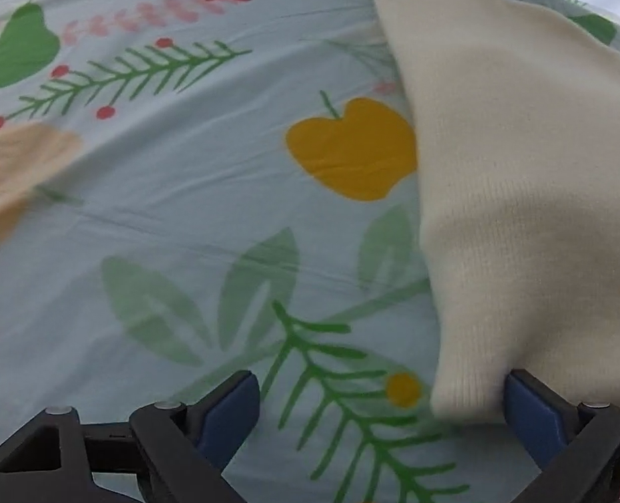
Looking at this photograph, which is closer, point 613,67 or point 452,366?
point 452,366

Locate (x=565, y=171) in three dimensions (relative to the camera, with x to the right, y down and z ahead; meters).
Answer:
(0.097, -0.031, 0.171)

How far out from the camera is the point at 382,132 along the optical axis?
0.787 feet

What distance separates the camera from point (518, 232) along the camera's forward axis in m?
0.160

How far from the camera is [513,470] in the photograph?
15.9 cm

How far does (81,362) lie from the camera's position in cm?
16.3

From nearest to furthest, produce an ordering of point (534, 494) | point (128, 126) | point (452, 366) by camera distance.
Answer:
point (534, 494) → point (452, 366) → point (128, 126)

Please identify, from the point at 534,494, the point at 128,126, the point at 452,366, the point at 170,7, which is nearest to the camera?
the point at 534,494

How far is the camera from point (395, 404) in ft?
0.556

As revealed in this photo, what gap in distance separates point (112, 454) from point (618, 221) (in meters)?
0.184

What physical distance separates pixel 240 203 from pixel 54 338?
93 millimetres

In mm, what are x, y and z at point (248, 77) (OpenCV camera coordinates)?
(-34, -90, 249)

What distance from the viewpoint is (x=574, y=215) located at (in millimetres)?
164

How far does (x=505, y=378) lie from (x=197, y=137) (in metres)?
0.166

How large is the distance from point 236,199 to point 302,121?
57mm

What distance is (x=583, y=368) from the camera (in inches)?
5.76

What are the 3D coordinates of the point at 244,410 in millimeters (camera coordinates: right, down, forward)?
(-19, 44, 135)

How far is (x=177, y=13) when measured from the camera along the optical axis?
0.905ft

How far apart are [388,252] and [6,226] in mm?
165

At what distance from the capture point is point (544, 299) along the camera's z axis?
153 millimetres

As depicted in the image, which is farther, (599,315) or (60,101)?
(60,101)

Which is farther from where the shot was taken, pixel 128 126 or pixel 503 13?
pixel 503 13
